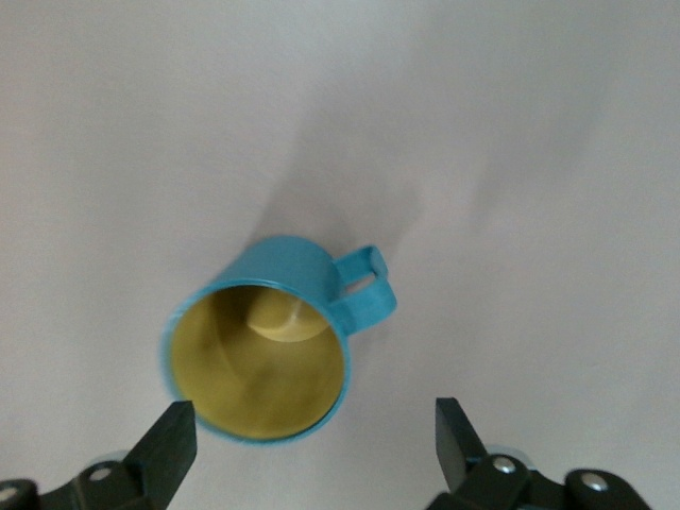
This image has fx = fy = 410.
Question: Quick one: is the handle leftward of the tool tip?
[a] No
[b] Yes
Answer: a

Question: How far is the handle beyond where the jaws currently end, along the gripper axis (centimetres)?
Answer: 0.8 centimeters

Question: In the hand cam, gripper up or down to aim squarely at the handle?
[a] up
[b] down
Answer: a

